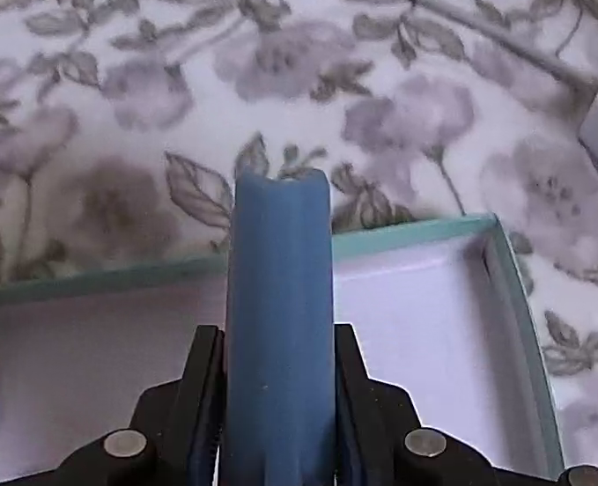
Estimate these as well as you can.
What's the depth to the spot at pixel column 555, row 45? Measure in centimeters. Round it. It's about 27 cm away.
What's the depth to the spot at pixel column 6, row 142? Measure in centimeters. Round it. It's about 28 cm away.
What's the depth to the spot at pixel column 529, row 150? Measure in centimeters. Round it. It's about 25 cm away.
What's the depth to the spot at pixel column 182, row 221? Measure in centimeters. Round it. It's about 25 cm away.
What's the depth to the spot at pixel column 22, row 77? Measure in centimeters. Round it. It's about 31 cm away.
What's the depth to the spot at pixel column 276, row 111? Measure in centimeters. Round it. It's about 27 cm away.
